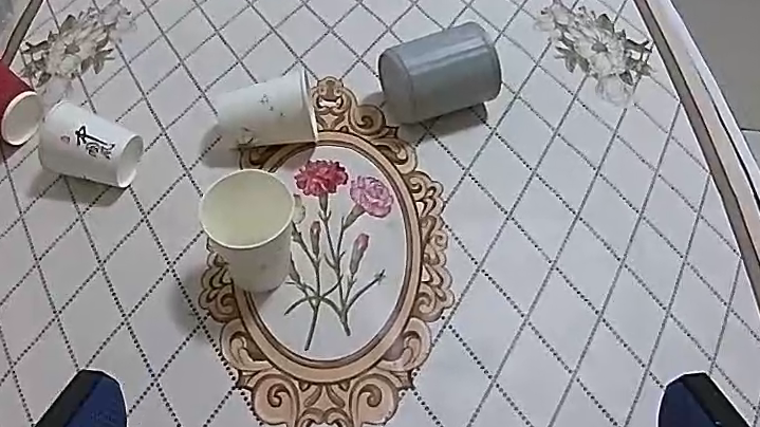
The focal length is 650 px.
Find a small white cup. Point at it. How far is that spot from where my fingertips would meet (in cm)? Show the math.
Where the fingertips would meet: pixel (394, 372), depth ≈ 12.9 cm
Small white cup: pixel (275, 110), depth ≈ 58.2 cm
Forward = object depth − fingertip depth = 58.2 − 12.9 = 45.3 cm
Right of the fingertips ≈ -10.4 cm
Down from the fingertips ≈ -11.1 cm
Distance = √(forward² + right² + down²) = √(45.3² + (-10.4)² + (-11.1)²) = 47.8 cm
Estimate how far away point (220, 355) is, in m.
0.496
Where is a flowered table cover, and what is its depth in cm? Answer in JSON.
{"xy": [445, 391], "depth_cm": 48.7}
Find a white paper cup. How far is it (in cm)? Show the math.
Position in the image: (245, 205)
Edge pixels: (246, 169), (246, 291)
Span in pixels = 291 − 169 = 122 px
Real span ≈ 9.9 cm
Depth = focal length × real span / span in pixels = 650 × 9.9 / 122 = 52.7 cm
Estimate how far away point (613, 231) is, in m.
0.585
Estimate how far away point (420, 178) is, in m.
0.613
